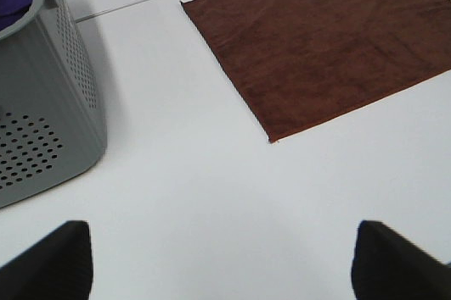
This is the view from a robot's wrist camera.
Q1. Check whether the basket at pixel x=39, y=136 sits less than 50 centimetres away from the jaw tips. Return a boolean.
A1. true

